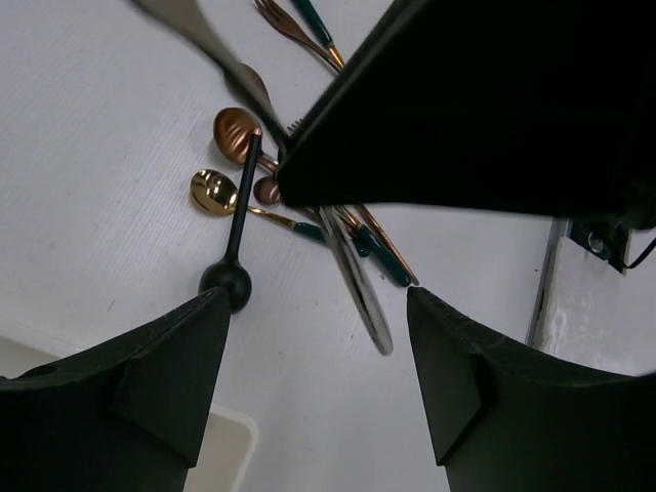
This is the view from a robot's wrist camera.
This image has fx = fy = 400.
(1) how far r the fingers from the teal handle @ (393, 267)
Solution: 279 millimeters
(2) Lateral offset direction of the black spoon relative to the TCP: left or right?
Solution: left
(3) If I'm looking through this camera, how far away is the black spoon?
Solution: 341 millimeters
